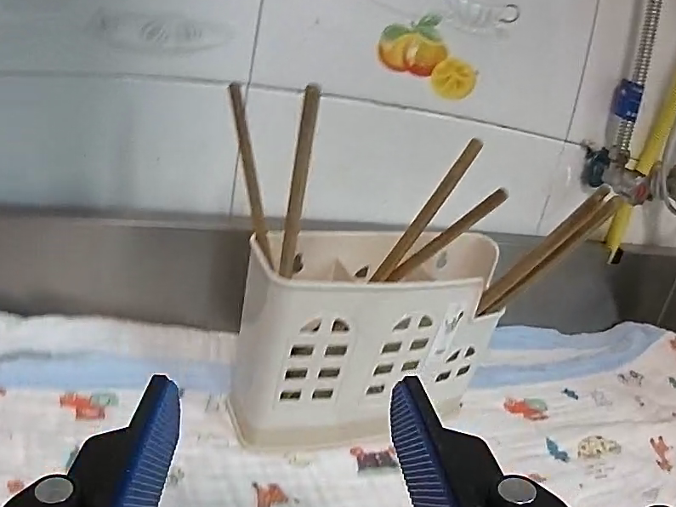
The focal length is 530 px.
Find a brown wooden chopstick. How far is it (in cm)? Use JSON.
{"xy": [451, 179], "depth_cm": 28.2}
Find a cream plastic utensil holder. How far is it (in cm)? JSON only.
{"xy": [323, 344], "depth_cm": 32.0}
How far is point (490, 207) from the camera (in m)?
0.28
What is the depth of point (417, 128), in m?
0.44
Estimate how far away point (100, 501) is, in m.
0.07
